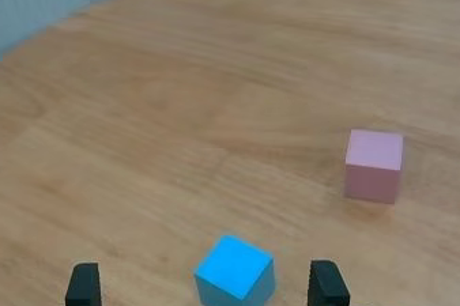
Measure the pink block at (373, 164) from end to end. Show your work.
Real size ≈ 4.0 cm
Endpoints: (369, 199), (377, 133)
Size in pixels = √((377 - 369)² + (199 - 133)²) = 66 px
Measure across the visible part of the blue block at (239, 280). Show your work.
Real size ≈ 4.0 cm
Endpoints: (205, 260), (268, 298)
Size in pixels = √((268 - 205)² + (298 - 260)²) = 74 px
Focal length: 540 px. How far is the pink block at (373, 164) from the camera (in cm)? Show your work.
Depth = focal length · real size / size in pixels = 540 · 4.0 / 66 = 32.7 cm
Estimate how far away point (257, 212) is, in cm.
33.3
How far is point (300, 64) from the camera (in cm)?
43.6
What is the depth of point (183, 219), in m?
0.34
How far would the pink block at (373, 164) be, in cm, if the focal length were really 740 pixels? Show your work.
Depth = focal length · real size / size in pixels = 740 · 4.0 / 66 = 44.8 cm
